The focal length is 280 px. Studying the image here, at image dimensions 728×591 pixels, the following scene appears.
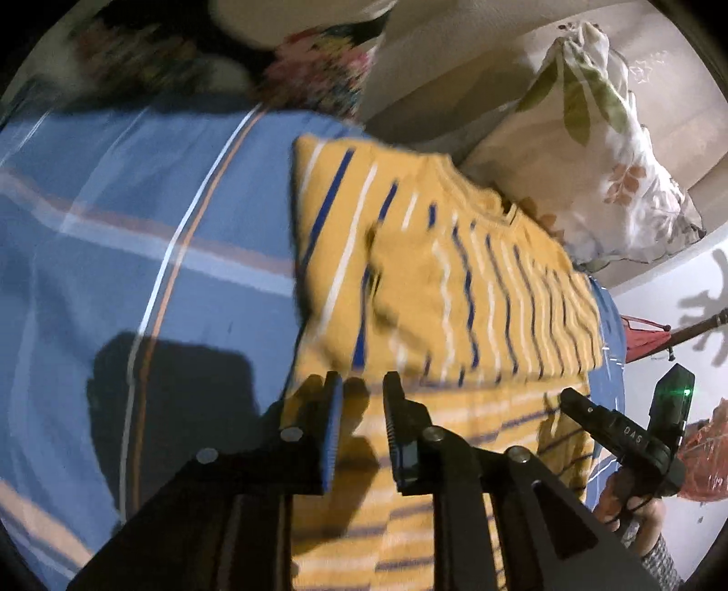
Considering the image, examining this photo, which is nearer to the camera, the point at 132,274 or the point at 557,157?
the point at 132,274

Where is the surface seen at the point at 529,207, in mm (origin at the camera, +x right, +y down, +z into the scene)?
(220, -129, 305)

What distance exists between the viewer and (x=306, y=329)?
14.1cm

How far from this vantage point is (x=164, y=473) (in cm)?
9.0

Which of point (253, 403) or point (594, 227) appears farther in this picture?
point (594, 227)

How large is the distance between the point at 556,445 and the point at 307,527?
0.27 m

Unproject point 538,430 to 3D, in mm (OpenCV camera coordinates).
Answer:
(171, 121, 212)

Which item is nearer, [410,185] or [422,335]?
[422,335]

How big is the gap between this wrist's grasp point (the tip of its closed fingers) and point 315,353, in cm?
2.6

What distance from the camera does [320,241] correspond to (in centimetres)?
14.6

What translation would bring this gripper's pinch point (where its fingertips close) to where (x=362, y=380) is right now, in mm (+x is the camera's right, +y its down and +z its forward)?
(1, 2, 4)

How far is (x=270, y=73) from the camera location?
0.482 ft

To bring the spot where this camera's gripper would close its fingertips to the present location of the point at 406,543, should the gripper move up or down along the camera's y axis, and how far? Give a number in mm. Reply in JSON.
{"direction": "down", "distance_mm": 102}

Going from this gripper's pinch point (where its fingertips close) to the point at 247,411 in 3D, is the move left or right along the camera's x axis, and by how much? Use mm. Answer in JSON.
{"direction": "left", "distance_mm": 55}

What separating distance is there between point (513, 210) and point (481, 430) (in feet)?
0.85

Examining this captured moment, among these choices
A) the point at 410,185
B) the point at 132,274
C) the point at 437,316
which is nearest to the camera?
the point at 132,274

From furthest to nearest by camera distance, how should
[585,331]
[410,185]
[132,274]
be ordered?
[585,331] > [410,185] > [132,274]

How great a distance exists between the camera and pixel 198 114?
14.7 centimetres

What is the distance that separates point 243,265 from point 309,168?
74mm

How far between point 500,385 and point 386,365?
4.65 inches

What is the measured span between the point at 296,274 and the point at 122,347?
0.345 feet

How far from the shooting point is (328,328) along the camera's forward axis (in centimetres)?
13.4

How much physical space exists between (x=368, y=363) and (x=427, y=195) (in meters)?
0.15

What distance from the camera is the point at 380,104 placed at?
0.809 ft

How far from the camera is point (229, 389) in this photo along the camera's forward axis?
121 millimetres

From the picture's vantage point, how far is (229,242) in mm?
142

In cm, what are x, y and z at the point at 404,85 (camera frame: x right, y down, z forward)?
(4.3, -22.5, 21.8)
